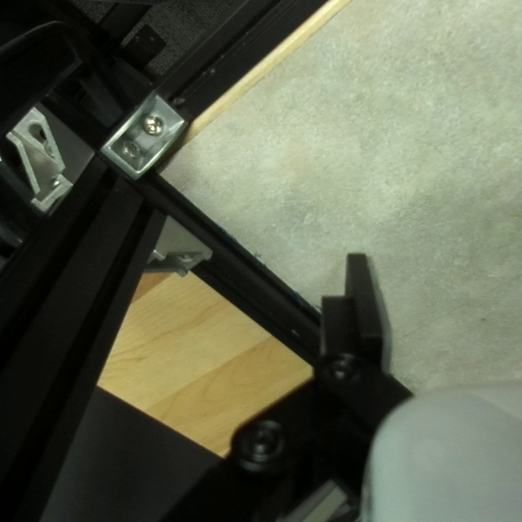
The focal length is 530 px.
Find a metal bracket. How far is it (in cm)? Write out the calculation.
Pixel: (145, 137)
Edges: (118, 165), (172, 107)
Size in the image = √((172 - 118)² + (165 - 107)²) = 79 px
True size ≈ 3.4 cm
Distance = focal length · true size / size in the image = 530 · 3.4 / 79 = 22.8 cm
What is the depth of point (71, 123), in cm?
21.7
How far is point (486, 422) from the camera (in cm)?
7.5
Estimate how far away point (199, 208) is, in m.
0.261
